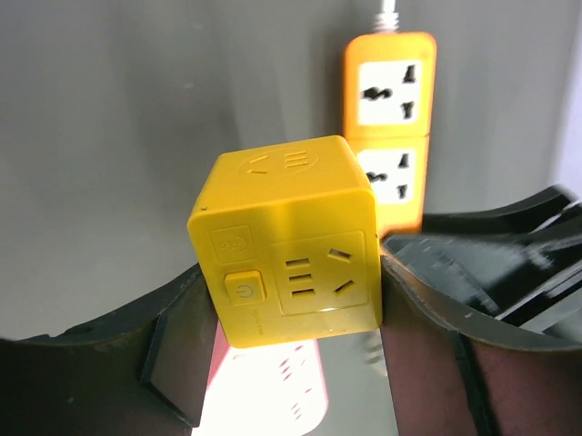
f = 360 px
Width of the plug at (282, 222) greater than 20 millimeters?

Yep

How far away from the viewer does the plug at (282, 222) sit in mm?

105 millimeters

